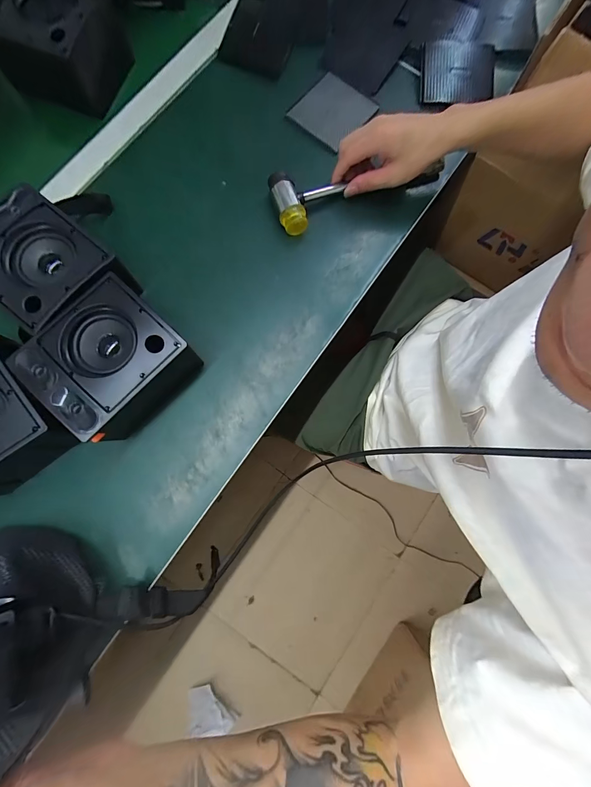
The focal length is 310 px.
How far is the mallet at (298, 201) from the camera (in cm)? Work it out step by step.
Edges: (267, 183), (442, 170)
True size ≈ 24.7 cm
Size in pixels = sqrt((442 - 267)^2 + (183 - 170)^2) = 175 px
Depth = focal length * true size / size in pixels = 310 * 24.7 / 175 = 43.8 cm
